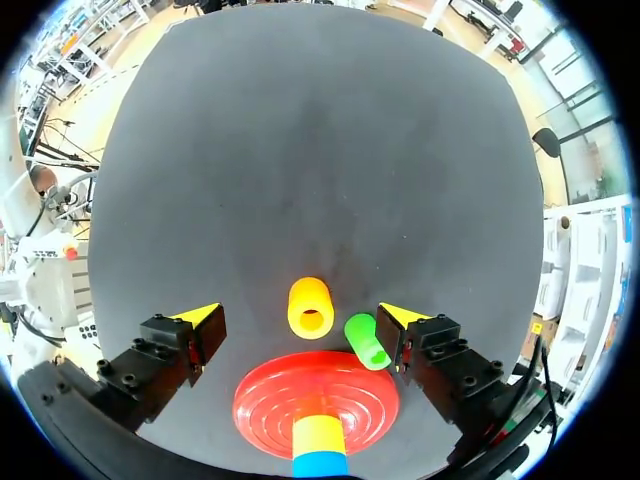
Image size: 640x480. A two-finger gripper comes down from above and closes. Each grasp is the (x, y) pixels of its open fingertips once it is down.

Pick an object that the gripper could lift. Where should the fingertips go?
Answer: [[274, 305], [344, 299]]

